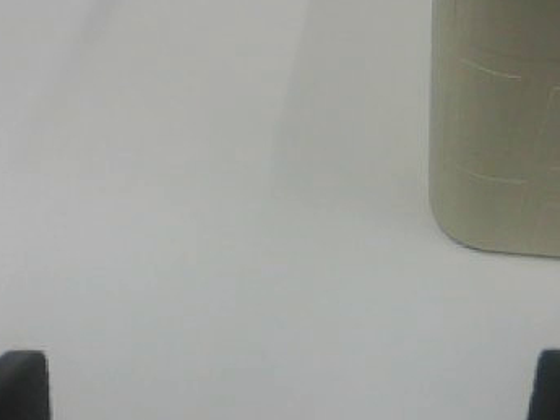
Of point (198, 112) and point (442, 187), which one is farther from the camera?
point (198, 112)
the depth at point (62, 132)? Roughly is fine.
51 centimeters
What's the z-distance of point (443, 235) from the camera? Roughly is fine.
44 centimeters
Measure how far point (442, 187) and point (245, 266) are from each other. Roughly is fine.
11 centimeters
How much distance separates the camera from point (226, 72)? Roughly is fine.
53 centimeters
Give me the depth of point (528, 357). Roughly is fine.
39 centimeters
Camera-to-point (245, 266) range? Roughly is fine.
43 centimeters
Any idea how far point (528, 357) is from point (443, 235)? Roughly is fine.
8 centimeters
